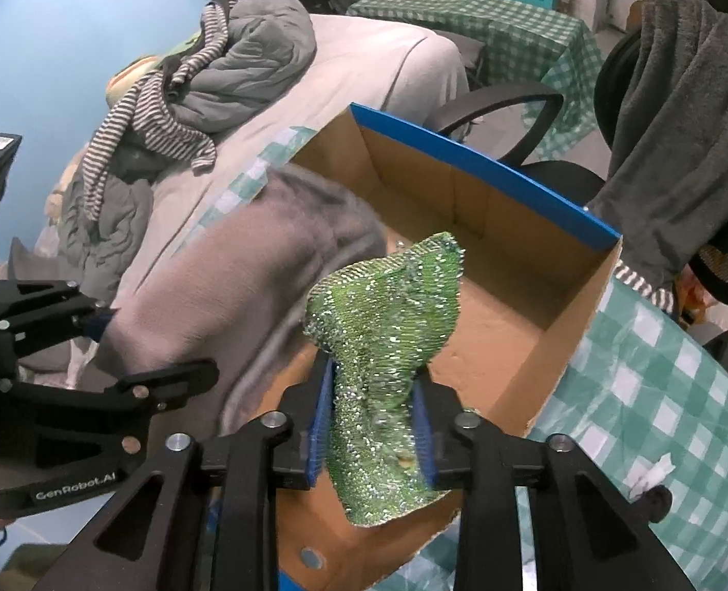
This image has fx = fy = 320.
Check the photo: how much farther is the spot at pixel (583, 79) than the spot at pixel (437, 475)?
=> about 83.0 centimetres
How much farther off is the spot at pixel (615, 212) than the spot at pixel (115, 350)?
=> about 31.3 centimetres
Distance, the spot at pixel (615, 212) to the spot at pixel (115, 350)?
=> about 67.8 centimetres
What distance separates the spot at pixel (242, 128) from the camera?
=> about 83.5 centimetres
